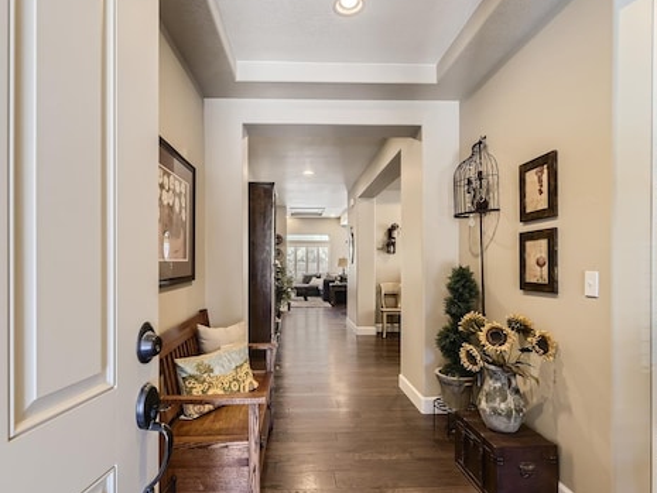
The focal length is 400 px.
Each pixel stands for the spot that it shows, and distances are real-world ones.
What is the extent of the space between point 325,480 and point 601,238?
192 cm

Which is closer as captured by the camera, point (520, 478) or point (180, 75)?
point (520, 478)

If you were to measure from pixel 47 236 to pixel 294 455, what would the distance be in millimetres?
2454

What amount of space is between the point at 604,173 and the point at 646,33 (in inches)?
23.8

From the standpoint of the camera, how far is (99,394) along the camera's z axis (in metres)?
0.66

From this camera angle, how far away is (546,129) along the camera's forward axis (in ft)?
7.37

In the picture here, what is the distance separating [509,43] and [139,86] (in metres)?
2.38

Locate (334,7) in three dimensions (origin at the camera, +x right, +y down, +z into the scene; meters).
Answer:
(0.03, -1.36, 2.31)

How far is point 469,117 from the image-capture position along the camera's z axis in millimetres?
3182

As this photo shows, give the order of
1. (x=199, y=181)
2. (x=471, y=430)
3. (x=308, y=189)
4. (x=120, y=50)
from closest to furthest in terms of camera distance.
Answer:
(x=120, y=50) → (x=471, y=430) → (x=199, y=181) → (x=308, y=189)

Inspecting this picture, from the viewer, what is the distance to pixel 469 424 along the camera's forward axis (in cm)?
235

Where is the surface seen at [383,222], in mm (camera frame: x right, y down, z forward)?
(998, -435, 7410)

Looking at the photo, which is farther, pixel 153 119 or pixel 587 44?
pixel 587 44

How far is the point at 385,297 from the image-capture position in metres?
6.96

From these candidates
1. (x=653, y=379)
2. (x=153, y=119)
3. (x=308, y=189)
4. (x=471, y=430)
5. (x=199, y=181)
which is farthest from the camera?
(x=308, y=189)

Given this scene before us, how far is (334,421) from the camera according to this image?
3.14m

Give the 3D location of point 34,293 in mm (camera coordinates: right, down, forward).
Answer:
(-417, 66, 535)

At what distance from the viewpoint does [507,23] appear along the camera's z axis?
228 centimetres

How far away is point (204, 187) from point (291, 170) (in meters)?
3.23

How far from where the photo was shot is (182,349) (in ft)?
7.65

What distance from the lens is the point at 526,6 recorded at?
7.02 feet

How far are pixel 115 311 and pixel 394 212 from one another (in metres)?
7.05

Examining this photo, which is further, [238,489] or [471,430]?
[471,430]
